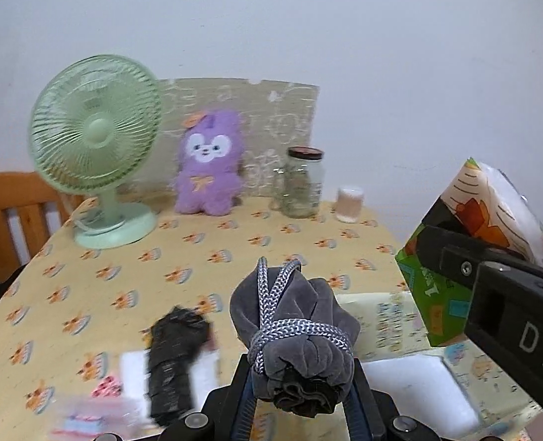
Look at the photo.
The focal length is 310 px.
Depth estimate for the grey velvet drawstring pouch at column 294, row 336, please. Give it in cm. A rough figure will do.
9 cm
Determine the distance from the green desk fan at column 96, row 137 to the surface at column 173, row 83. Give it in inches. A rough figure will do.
12 in
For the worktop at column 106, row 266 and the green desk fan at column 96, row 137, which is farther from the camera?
the worktop
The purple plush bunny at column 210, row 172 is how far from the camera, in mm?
596 mm
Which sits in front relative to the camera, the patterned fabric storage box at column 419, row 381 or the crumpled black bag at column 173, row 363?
the crumpled black bag
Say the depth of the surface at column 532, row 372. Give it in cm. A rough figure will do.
3 cm
